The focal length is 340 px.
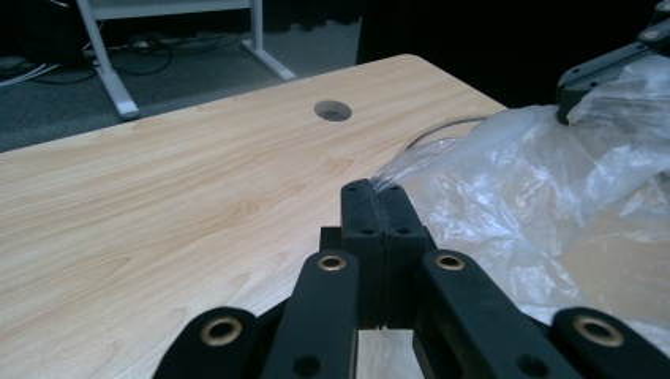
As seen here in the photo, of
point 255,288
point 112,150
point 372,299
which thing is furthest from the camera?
point 112,150

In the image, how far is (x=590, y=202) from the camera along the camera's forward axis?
0.158 meters

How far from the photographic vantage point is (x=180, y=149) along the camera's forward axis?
35.7cm

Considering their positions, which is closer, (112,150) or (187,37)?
(112,150)

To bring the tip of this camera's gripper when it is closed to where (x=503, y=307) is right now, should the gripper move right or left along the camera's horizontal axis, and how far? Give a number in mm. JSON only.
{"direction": "right", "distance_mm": 19}

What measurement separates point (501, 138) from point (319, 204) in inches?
7.52

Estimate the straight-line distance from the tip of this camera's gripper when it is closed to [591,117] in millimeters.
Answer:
132

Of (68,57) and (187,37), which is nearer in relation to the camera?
(68,57)

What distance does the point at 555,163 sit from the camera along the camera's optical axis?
164 millimetres

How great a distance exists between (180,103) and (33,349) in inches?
57.18

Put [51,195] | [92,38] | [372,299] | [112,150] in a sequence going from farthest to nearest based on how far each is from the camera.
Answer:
[92,38] → [112,150] → [51,195] → [372,299]

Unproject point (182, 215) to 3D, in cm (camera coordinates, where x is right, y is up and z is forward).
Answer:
(-13.3, -2.2, 29.8)

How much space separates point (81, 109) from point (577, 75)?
168.9 centimetres

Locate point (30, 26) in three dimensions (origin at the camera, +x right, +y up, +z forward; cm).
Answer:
(-126.6, 68.2, 141.9)

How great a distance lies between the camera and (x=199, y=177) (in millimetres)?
333

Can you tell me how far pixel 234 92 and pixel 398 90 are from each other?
4.193 ft

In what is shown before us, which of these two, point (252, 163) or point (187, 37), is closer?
point (252, 163)

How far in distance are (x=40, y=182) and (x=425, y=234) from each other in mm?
358

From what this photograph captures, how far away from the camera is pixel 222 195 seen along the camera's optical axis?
32.1 centimetres

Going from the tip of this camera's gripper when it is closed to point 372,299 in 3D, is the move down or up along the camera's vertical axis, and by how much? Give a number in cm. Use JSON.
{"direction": "down", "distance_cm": 1.9}

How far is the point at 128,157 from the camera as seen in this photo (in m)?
0.338

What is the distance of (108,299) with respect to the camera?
0.239 meters

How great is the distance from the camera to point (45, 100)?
1.386 metres

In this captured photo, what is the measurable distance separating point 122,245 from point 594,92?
0.321m

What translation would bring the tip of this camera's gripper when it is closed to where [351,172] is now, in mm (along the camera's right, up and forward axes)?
(8, 26, 255)

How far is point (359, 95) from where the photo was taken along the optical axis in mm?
484

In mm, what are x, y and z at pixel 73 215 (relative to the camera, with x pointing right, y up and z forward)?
(-217, -21, 282)
